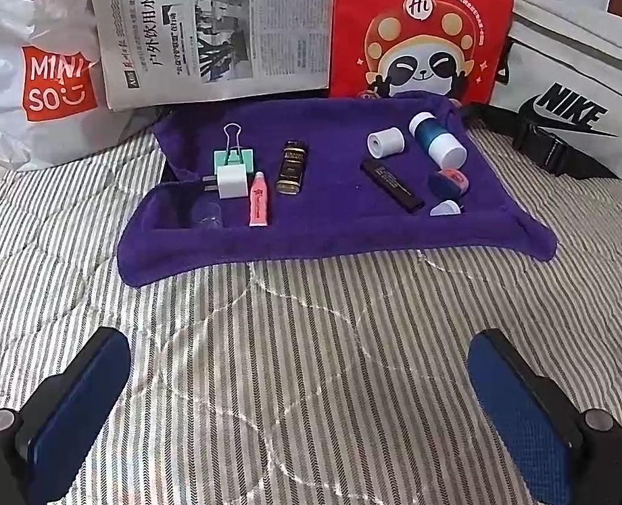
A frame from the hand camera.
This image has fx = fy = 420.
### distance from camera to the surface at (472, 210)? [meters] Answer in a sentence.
Measured from the camera, the surface at (472, 210) is 0.40 meters away.

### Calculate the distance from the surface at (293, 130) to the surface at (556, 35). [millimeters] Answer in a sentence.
The estimated distance from the surface at (556, 35) to the surface at (293, 130) is 363 millimeters.

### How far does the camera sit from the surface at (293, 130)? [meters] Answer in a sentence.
From where the picture was taken, the surface at (293, 130) is about 0.47 meters away.

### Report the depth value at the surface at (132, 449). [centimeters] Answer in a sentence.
The depth of the surface at (132, 449) is 24 centimeters.

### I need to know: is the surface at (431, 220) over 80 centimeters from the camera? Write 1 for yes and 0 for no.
0

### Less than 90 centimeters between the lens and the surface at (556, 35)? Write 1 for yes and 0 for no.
1

